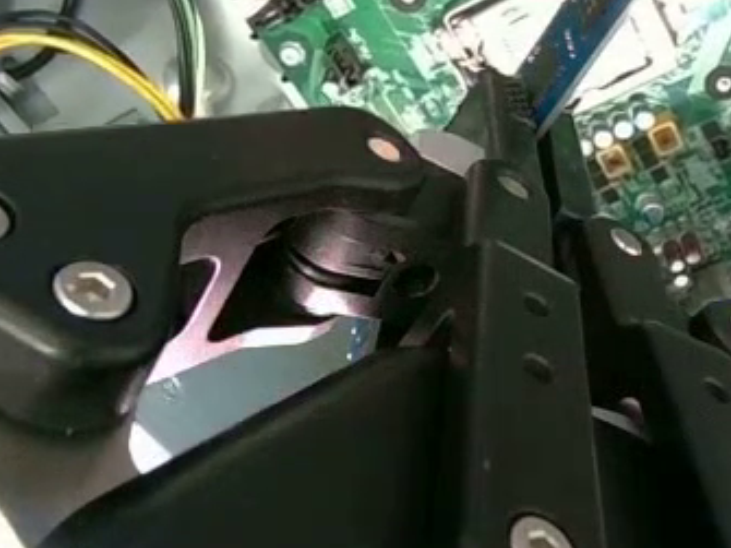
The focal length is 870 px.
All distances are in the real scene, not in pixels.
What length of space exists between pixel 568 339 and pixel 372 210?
33 mm

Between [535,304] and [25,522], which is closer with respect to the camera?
[25,522]

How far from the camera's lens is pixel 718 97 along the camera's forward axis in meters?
0.271

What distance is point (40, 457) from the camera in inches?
3.00

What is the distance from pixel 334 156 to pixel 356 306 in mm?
21

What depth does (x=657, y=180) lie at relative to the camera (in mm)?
292

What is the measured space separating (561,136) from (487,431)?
8.8 cm

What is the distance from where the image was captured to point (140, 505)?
0.066 m

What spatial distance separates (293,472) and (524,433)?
0.020m

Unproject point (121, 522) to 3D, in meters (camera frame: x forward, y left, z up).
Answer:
(0.065, 0.017, -0.017)

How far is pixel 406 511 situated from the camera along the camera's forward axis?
74mm

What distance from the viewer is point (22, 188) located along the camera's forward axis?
0.083 m

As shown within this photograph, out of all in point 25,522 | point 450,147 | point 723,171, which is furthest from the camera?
point 723,171

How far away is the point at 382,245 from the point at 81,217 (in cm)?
4.3

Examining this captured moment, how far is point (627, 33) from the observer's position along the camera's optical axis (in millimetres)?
256

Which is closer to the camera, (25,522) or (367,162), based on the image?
(25,522)

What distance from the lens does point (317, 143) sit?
0.110 metres

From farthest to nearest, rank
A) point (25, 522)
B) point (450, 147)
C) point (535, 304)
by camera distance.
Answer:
point (450, 147)
point (535, 304)
point (25, 522)

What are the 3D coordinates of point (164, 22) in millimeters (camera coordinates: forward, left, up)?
(292, 67, 85)

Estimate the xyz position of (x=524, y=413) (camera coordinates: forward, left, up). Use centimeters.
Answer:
(7.8, -1.4, -1.2)

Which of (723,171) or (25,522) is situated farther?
(723,171)

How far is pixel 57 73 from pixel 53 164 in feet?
0.794

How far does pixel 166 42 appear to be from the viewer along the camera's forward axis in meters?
0.296
